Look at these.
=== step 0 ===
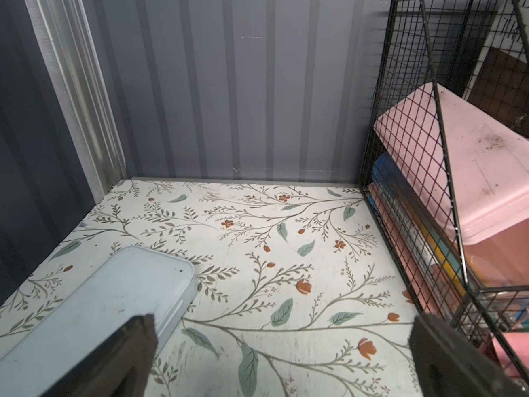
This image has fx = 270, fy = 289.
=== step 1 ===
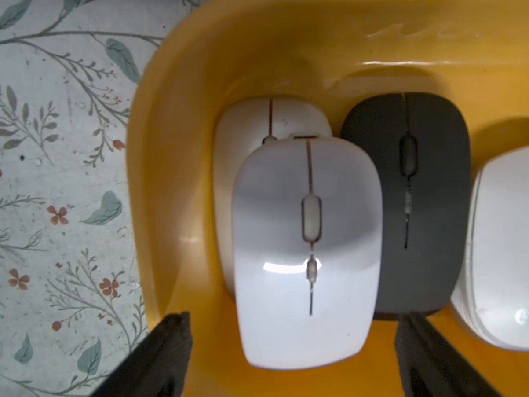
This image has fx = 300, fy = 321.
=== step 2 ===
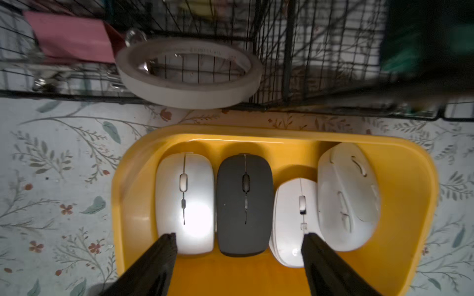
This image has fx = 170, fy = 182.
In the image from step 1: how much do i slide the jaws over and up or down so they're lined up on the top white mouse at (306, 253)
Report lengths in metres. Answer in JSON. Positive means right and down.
{"right_m": 0.006, "down_m": -0.014}

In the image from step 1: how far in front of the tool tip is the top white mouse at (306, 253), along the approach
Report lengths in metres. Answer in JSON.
{"result_m": 0.016}

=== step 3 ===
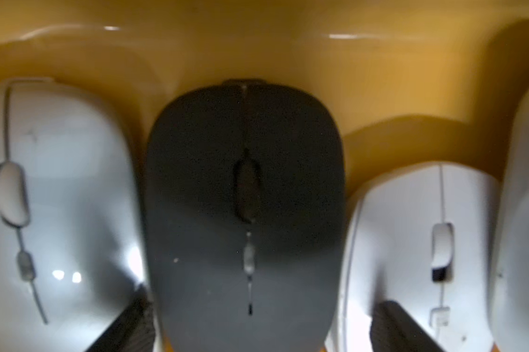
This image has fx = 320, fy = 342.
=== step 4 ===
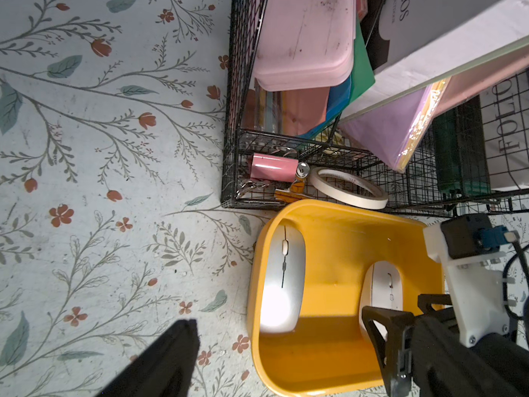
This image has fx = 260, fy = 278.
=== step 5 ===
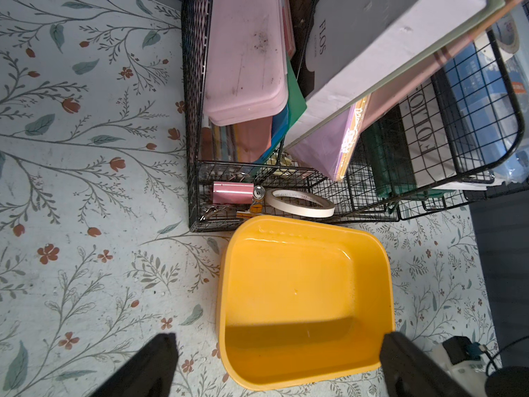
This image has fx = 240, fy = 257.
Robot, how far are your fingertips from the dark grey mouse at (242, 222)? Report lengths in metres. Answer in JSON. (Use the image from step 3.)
{"result_m": 0.034}

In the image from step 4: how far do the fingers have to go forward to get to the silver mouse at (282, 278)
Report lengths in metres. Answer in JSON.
{"result_m": 0.133}

